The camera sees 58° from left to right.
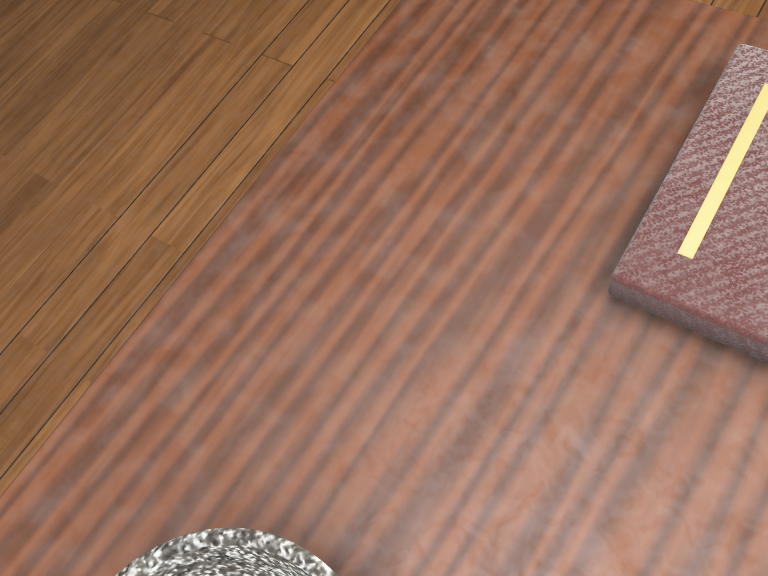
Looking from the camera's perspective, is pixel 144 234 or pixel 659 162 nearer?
pixel 659 162

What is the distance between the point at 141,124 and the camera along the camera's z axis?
2.349m

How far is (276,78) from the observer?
2.347 meters

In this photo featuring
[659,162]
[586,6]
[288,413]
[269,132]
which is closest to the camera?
[288,413]

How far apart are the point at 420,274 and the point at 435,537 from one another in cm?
36.4

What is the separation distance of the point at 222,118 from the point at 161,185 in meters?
0.306

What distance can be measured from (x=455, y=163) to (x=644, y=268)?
34.2cm

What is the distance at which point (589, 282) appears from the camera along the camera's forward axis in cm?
96.3

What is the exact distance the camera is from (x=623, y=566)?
2.593 ft

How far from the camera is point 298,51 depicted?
94.16 inches

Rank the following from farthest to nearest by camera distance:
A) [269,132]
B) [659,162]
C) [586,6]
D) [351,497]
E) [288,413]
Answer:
[269,132] > [586,6] > [659,162] > [288,413] > [351,497]

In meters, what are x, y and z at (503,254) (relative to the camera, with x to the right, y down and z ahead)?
(0.172, -0.048, 1.006)

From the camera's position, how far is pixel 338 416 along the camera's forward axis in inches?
36.63

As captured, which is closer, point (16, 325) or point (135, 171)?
point (16, 325)

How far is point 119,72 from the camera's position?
2491 mm

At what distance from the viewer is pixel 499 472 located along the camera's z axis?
86.2 cm

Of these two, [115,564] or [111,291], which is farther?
[111,291]

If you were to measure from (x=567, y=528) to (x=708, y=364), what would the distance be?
27.7cm

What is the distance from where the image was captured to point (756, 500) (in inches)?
31.50

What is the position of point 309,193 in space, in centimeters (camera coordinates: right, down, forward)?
(-11.9, -15.1, 111.6)

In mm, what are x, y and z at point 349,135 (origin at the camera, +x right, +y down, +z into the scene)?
(-57, -254, 1159)

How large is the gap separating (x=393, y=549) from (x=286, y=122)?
65.89 inches

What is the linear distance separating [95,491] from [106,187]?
1.519 meters
